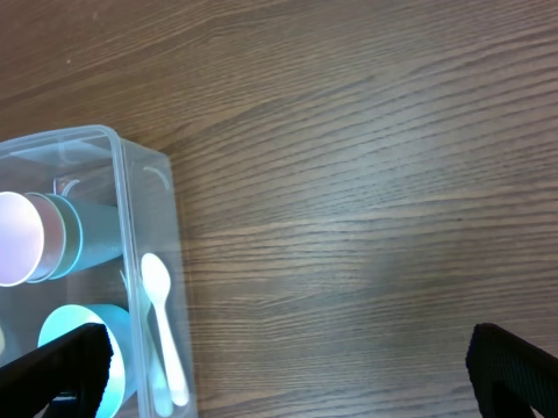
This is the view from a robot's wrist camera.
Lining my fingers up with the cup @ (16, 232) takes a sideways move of eight inches left.
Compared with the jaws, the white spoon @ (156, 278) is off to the left.
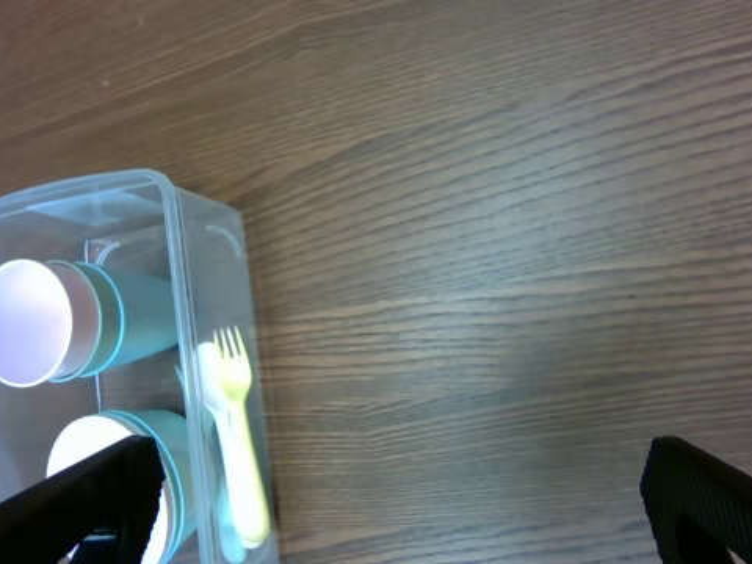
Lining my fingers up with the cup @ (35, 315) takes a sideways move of eight inches left.
